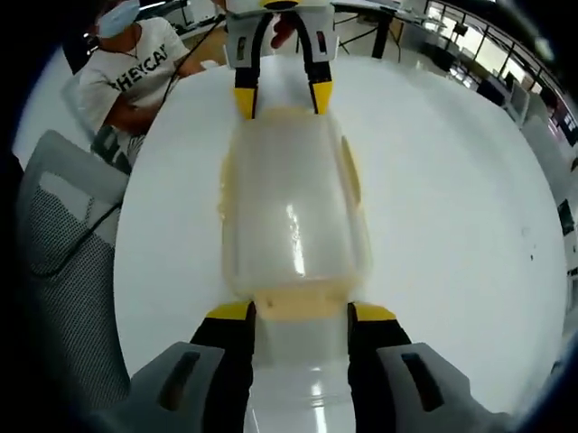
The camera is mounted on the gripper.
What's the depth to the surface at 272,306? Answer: Around 12.6 cm
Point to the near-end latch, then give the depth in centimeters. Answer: 302,301, 12.7 cm
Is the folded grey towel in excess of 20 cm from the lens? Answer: I can't find the folded grey towel in this picture.
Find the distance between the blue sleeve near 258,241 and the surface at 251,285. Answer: I can't spot any blue sleeve.
